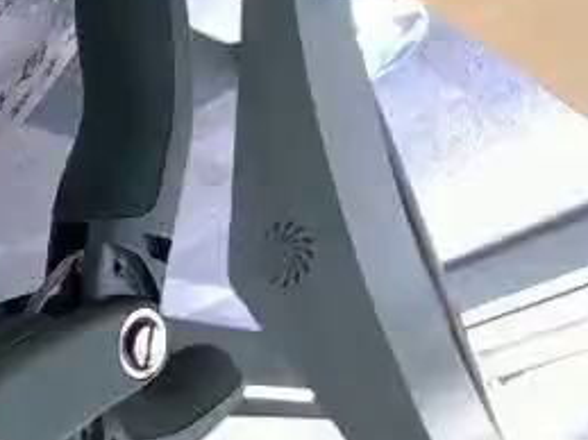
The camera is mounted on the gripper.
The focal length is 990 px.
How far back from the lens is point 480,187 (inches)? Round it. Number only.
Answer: 117
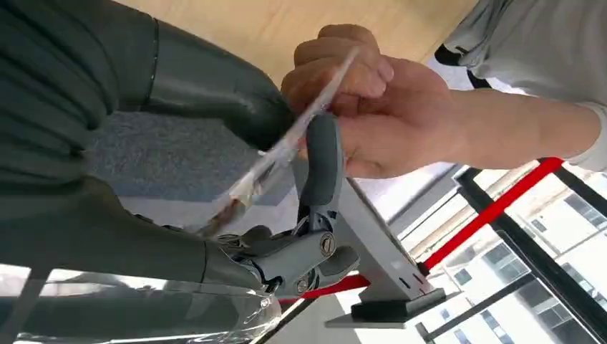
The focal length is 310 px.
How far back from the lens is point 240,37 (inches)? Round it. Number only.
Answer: 14
